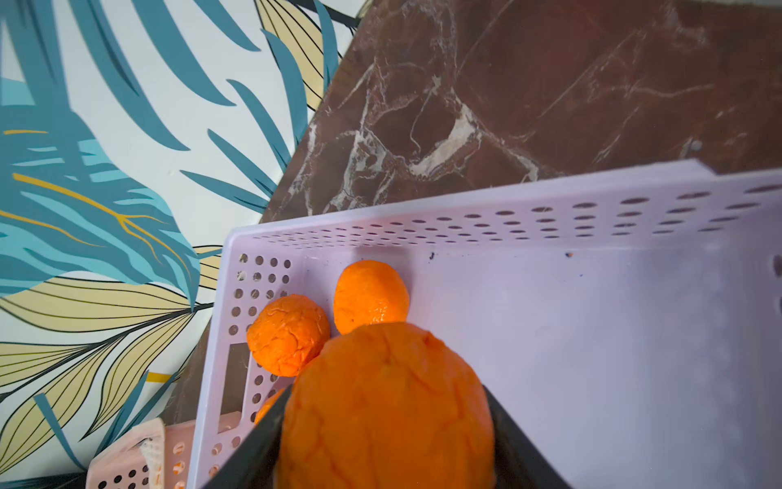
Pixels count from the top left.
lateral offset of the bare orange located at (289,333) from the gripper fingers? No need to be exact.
8 cm left
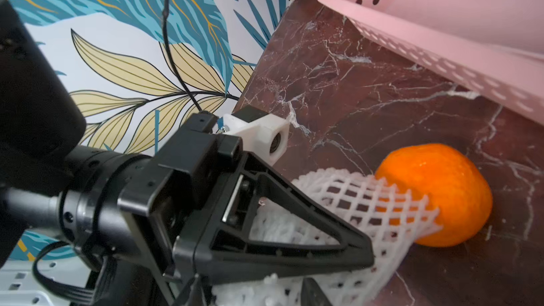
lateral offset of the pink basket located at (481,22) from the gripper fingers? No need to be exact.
19 cm right
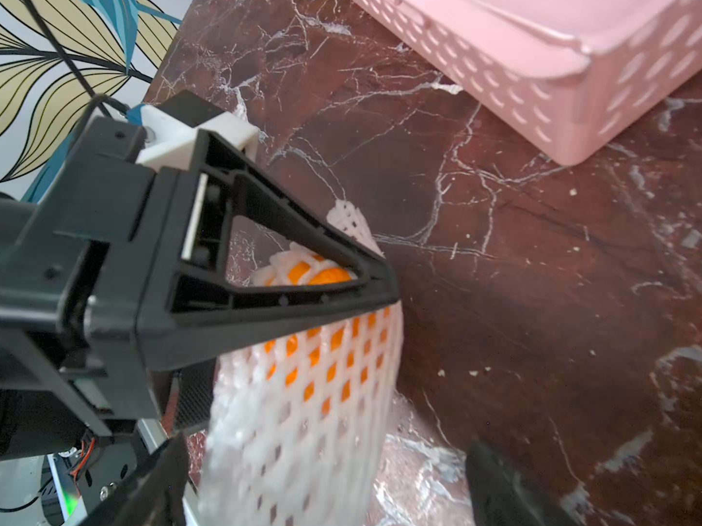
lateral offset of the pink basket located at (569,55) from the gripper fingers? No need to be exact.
7 cm right
